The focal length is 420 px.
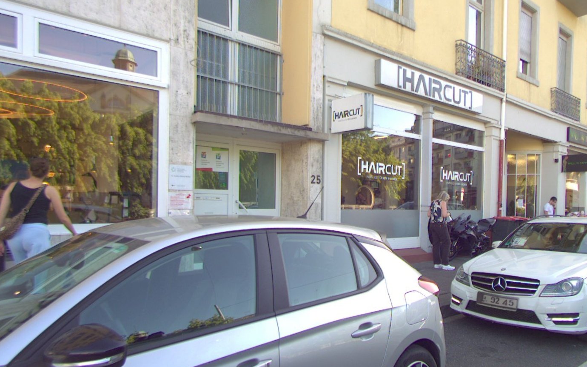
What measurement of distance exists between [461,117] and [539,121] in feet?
14.0

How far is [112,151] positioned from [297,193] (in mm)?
4008

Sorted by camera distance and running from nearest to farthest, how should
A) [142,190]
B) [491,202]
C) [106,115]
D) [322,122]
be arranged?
1. [142,190]
2. [322,122]
3. [106,115]
4. [491,202]

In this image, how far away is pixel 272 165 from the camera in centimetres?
874

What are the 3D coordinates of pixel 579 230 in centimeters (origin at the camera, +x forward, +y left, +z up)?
(705, -507, -80)

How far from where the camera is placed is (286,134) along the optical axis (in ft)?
24.9

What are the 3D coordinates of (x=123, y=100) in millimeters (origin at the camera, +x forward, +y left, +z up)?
(8439, 3198, 1499)

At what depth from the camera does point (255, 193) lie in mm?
9375

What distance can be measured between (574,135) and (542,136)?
133cm

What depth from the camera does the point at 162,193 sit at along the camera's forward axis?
20.4 feet

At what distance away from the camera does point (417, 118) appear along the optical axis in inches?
400

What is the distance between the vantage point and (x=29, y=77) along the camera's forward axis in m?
6.18

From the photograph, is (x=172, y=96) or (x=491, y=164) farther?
(x=491, y=164)

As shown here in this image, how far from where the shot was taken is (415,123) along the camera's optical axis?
9975 mm

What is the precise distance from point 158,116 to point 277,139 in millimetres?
2567

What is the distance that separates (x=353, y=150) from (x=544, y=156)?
23.0 ft

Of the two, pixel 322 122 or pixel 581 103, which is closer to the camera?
pixel 322 122

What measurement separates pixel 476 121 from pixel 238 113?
25.0ft

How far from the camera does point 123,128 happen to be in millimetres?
8423

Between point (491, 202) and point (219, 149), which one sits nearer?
point (219, 149)

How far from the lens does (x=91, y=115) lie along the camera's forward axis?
10.7 metres

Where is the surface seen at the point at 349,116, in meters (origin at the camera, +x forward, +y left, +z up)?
(7.62, -1.01, 1.16)

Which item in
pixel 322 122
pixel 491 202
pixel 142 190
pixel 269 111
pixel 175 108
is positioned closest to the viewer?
pixel 175 108
